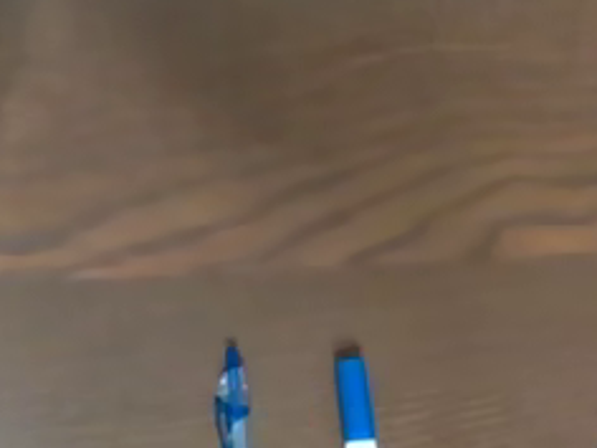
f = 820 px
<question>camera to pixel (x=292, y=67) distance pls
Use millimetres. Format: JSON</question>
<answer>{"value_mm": 446}</answer>
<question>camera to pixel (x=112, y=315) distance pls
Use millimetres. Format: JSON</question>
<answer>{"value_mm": 391}</answer>
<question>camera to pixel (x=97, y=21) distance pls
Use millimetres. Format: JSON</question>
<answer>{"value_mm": 420}</answer>
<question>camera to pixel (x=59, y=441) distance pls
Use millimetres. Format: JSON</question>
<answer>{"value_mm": 373}</answer>
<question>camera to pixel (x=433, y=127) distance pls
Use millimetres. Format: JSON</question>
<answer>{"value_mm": 463}</answer>
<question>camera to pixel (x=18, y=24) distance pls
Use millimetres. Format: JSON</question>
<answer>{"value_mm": 407}</answer>
